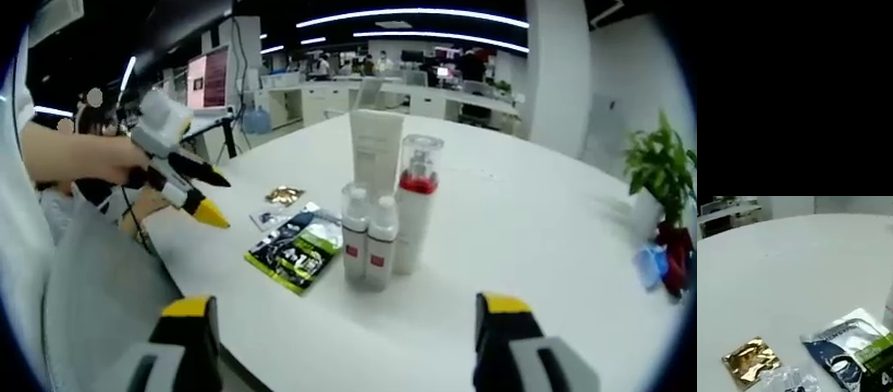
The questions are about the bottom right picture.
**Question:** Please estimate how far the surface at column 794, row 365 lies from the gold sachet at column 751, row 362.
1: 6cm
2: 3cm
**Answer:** 1

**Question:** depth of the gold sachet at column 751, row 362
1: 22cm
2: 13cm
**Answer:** 1

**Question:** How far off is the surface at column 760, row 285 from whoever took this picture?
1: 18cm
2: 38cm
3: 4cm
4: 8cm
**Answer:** 2

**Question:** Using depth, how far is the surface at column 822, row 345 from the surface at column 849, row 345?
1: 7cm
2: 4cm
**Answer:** 2

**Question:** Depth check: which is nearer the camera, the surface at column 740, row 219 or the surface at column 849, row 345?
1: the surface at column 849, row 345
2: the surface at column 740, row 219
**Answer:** 1

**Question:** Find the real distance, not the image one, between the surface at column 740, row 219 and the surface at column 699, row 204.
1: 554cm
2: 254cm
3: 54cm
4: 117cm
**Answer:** 4

